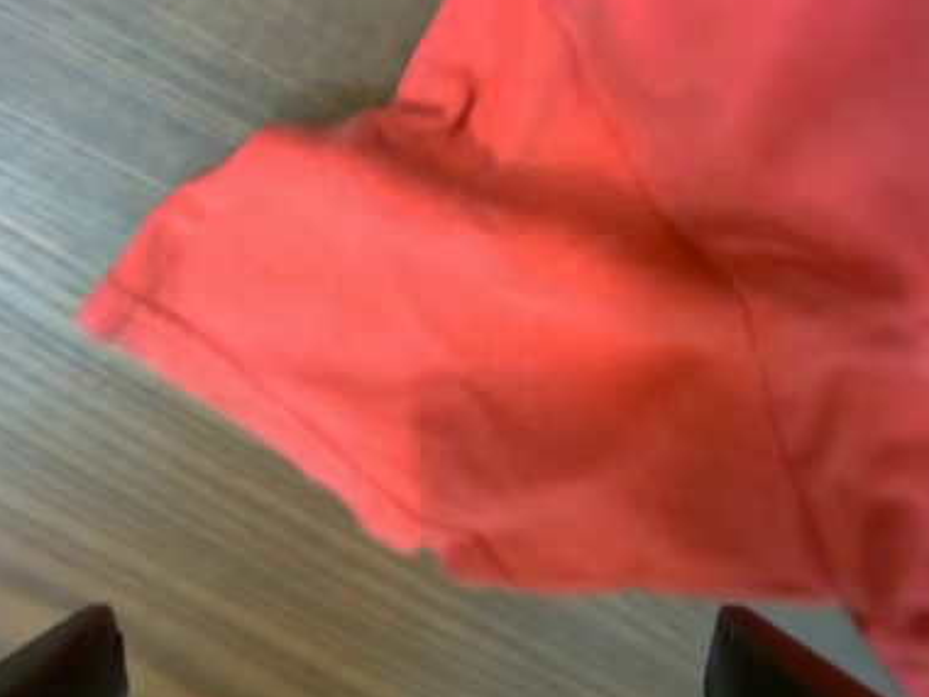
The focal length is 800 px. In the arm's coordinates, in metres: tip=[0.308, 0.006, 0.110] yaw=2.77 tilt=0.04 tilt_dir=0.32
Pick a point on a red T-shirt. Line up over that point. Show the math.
Red T-shirt: pixel (705, 314)
Where the gripper would land: (436, 284)
Error right in the picture ≈ 0.067 m
Error up in the picture ≈ -0.006 m
Picture right, in the arm's axes = (cos(yaw), sin(yaw)) = (cos(2.77), sin(2.77)) = (-0.932, 0.363)
Picture up, in the arm's axes = (-sin(yaw), cos(yaw)) = (-0.363, -0.932)
Move = error right · picture right + error up · picture up = 0.067 · (-0.932, 0.363) + (-0.006) · (-0.363, -0.932) = (-0.060, 0.030) m
Goal = tip + move = (0.308, 0.006) + (-0.060, 0.030) = (0.248, 0.036) m
Distance to move = √((-0.060)² + 0.030²) = 0.067 m
Lined up to begin with (within 0.02 m)? 0.067 ≥ 0.02, so no
